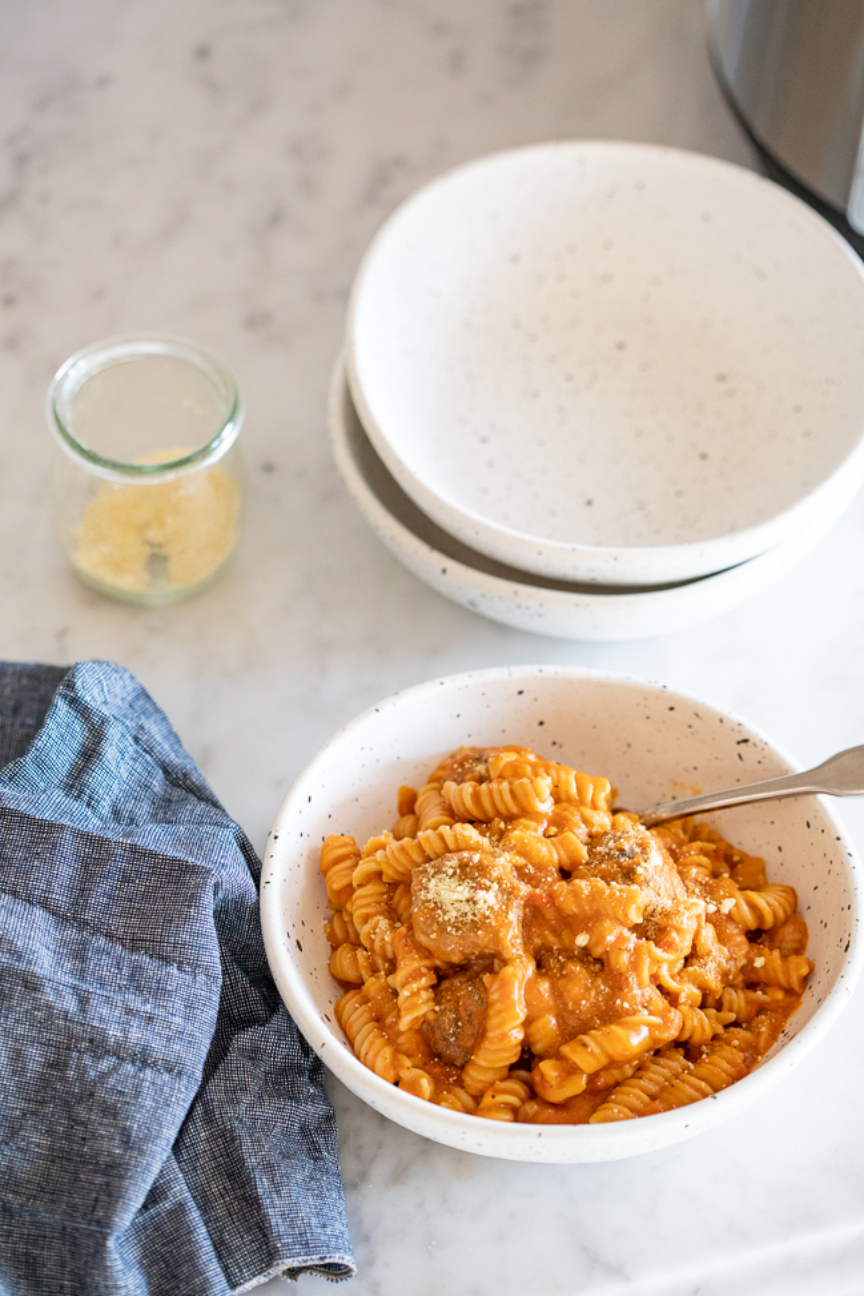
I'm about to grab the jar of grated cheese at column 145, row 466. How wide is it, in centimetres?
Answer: 6.5
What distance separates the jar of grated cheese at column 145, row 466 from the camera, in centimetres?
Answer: 65.4
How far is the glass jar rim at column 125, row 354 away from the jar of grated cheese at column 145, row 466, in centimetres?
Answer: 7.8
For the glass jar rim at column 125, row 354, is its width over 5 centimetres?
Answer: Yes.
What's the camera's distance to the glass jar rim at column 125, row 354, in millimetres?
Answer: 715
